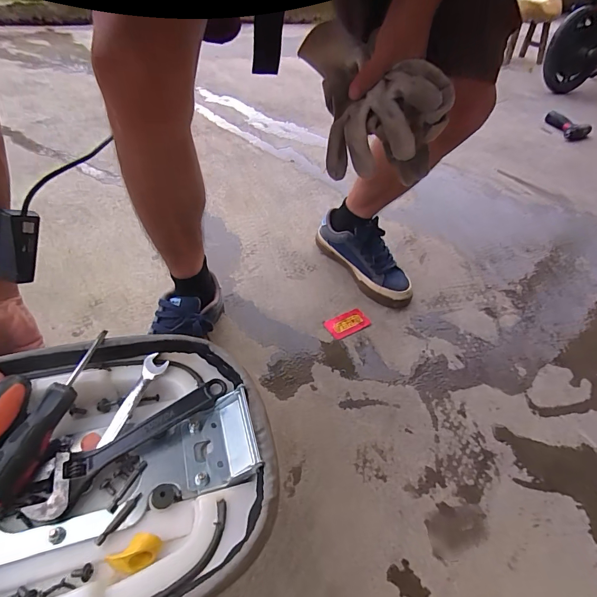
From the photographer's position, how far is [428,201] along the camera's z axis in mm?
1100

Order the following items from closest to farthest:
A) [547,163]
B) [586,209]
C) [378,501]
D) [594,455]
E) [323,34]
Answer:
[323,34], [378,501], [594,455], [586,209], [547,163]

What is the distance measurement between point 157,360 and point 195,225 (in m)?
0.209

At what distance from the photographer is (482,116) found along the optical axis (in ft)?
1.609

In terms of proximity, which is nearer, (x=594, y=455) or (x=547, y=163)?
(x=594, y=455)

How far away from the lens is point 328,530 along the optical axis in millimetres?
499

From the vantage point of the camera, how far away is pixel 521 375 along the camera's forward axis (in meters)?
0.705

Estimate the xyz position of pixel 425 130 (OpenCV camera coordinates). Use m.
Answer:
(0.150, -0.198, 0.444)

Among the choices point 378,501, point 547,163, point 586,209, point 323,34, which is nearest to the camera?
point 323,34

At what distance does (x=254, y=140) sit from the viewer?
1277mm

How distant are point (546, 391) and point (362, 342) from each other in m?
0.338

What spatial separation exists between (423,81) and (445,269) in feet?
1.856

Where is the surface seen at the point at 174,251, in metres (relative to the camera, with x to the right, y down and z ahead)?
(-0.174, -0.067, 0.531)

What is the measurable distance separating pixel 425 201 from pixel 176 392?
93.4 centimetres

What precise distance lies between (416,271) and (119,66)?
2.372 feet

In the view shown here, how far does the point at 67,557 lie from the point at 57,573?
12mm

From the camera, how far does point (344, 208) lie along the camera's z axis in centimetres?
80.0

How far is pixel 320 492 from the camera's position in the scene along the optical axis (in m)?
0.534

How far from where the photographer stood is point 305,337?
72.2cm

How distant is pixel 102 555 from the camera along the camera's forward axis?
1.052ft

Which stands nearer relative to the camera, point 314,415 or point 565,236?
point 314,415

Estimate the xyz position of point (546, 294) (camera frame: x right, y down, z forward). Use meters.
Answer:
(0.582, -0.009, 0.886)
